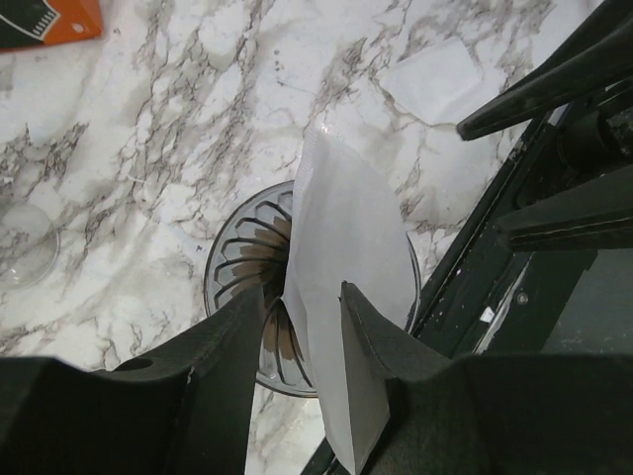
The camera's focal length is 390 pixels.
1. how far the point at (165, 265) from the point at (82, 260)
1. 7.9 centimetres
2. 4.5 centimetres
1
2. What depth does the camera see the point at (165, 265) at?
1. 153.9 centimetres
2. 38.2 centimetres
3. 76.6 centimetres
2
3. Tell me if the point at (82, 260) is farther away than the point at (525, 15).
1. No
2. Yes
1
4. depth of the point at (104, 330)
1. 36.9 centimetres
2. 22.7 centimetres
1
